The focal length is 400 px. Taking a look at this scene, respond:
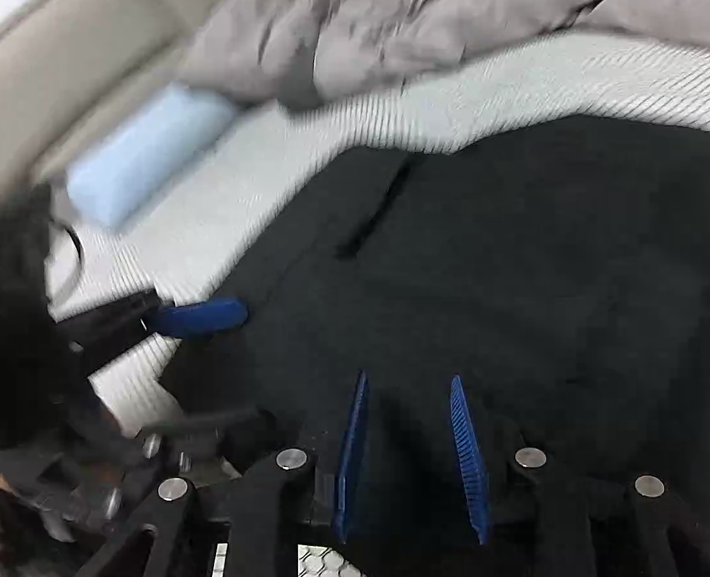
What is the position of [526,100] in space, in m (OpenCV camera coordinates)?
(0.160, -0.182, 0.323)

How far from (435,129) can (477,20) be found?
0.744 feet

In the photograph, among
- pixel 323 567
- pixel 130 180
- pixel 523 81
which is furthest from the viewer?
pixel 130 180

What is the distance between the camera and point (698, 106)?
0.202 meters

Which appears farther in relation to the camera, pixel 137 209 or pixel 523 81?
pixel 137 209

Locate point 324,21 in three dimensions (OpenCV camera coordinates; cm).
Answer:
(-6.9, -47.1, 58.4)

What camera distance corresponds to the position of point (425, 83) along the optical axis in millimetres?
460

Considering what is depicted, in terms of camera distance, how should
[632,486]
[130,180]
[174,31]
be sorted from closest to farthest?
[632,486]
[130,180]
[174,31]

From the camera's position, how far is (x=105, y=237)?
688mm

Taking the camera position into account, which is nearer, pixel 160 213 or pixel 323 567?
pixel 323 567

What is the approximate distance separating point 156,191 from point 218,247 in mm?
416

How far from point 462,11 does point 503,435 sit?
545mm

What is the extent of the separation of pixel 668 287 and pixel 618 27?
430mm

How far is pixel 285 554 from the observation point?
0.057m

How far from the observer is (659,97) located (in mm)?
232

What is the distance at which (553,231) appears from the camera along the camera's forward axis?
16.3 centimetres

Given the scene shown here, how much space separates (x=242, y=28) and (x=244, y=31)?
12 millimetres

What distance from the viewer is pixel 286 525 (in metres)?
0.065

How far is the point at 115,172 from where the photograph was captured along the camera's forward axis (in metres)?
0.656

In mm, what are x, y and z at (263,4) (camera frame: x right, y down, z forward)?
(-206, -568, 636)

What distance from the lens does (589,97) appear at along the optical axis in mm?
280

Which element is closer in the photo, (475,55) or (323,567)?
(323,567)
